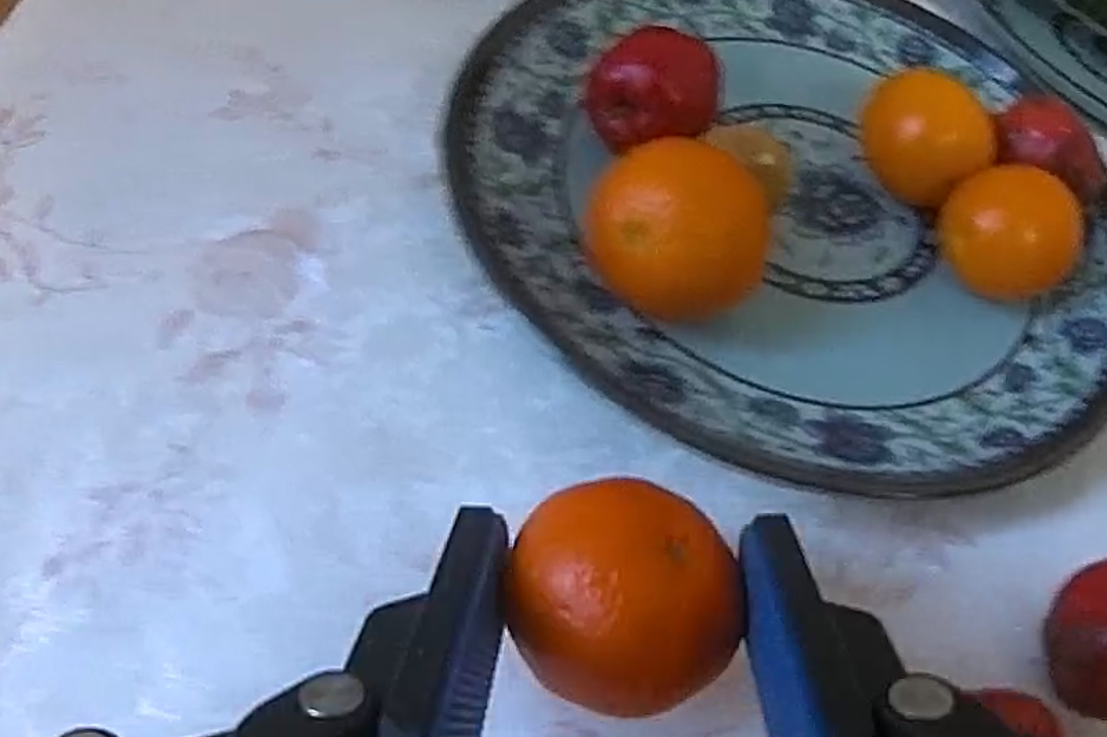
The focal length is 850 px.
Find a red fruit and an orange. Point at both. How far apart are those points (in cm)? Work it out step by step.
Red fruit: at (653, 82), depth ~ 17.9 cm
Orange: at (623, 586), depth ~ 10.4 cm
Offset in the image plane ~ 8.5 cm
Depth offset = 17.9 - 10.4 = 7.5 cm
Distance = sqrt(offset in the image plane**2 + depth offset**2) = sqrt(8.5**2 + 7.5**2) = 11.3 cm
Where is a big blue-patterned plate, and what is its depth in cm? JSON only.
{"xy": [861, 368], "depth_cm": 17.2}
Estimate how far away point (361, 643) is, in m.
0.090
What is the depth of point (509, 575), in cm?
11.0
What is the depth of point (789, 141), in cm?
21.4
